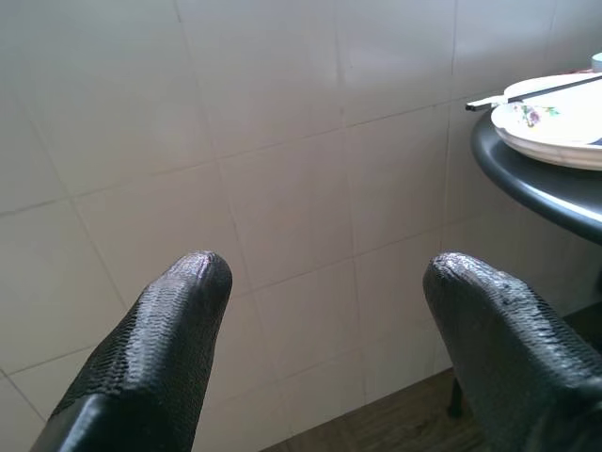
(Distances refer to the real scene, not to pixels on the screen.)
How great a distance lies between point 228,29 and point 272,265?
14.04 inches

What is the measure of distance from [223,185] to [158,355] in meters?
0.495

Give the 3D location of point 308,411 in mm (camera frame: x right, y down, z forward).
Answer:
(13, 434, 890)

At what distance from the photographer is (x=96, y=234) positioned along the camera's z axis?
51.3 centimetres

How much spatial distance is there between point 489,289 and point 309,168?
50.8 cm

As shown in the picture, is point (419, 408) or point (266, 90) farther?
point (419, 408)

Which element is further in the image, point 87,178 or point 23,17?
point 87,178

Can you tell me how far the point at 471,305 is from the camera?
8.1cm

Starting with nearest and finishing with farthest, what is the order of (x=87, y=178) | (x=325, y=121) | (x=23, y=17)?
(x=23, y=17) < (x=87, y=178) < (x=325, y=121)

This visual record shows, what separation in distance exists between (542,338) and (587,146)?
0.353m

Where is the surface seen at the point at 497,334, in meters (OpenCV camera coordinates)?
(0.036, 0.020, 0.071)

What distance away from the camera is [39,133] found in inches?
17.09

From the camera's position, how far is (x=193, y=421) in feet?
0.237

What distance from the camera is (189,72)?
456 mm

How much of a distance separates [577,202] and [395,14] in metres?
0.339

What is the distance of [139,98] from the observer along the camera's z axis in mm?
451

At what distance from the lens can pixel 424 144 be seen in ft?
2.051

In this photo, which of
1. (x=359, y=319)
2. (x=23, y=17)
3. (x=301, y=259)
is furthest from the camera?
(x=359, y=319)

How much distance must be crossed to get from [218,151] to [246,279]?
22.7 centimetres

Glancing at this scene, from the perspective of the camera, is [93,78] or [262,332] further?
[262,332]

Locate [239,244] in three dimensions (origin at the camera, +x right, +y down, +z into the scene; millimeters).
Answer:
(-99, 30, 598)

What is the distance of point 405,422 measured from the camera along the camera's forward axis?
0.883m

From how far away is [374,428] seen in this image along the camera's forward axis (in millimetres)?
881
